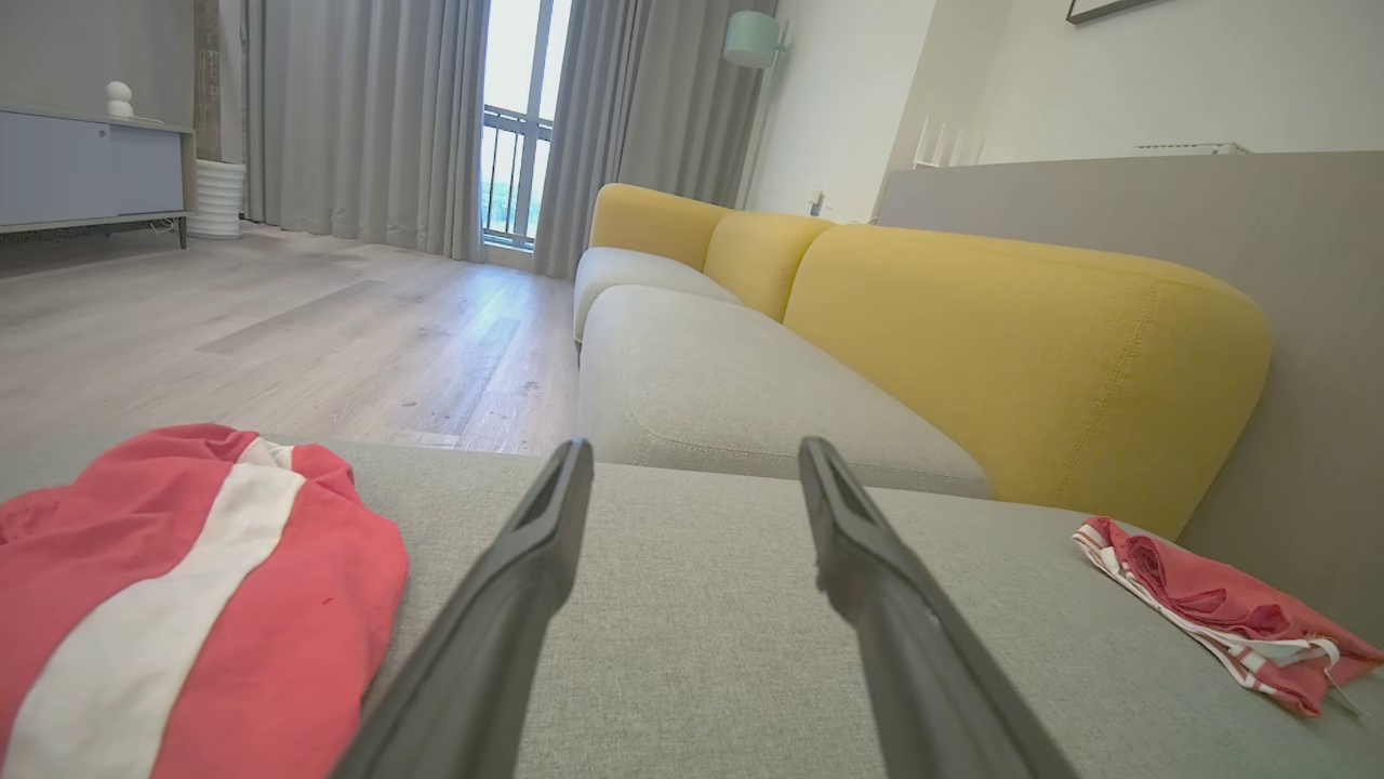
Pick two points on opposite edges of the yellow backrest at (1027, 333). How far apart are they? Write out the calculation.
Physical size ≈ 40.7 cm
Edges: (993, 485), (1048, 246)
Size in pixels = √((1048 - 993)² + (485 - 246)²) = 245 px
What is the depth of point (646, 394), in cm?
72.1
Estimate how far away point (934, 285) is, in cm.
103.8
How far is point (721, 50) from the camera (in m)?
3.281
